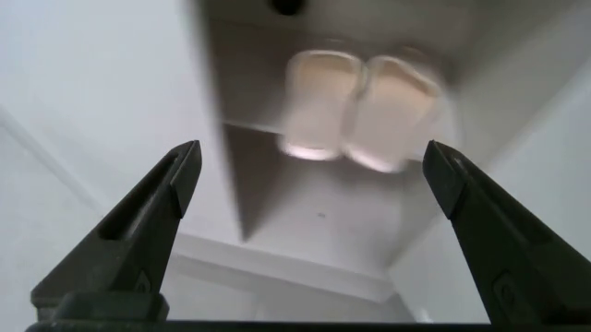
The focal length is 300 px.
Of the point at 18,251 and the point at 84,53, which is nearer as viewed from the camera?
the point at 84,53

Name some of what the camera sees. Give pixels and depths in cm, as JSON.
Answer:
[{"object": "shelf", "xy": [247, 92], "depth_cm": 40.1}, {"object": "cabinet", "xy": [295, 207], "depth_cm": 55.3}]

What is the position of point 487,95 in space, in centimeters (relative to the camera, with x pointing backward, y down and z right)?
(-31.6, -7.4, 20.7)

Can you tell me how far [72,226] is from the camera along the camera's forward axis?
0.681 m

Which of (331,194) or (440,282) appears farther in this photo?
(331,194)

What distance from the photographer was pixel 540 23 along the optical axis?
0.827 ft

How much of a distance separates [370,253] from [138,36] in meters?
0.463

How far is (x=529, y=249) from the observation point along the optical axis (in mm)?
73

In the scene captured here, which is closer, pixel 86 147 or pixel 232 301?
pixel 86 147

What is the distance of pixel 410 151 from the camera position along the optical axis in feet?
1.162

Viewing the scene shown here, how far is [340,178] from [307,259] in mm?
174

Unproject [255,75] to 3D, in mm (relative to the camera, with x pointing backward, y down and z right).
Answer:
(-421, -126, -53)

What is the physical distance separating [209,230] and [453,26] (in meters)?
0.481

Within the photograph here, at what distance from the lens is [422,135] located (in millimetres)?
376

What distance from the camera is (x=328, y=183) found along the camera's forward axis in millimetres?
586

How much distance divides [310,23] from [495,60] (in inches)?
10.57

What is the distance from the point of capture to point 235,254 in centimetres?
61.4

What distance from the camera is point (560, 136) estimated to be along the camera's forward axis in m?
0.205
